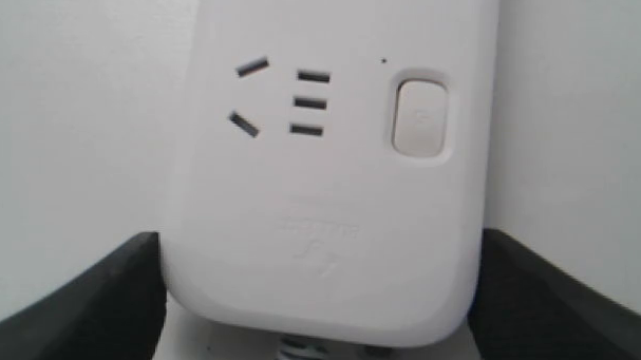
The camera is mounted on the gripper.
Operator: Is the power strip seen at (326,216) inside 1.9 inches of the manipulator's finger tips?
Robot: Yes
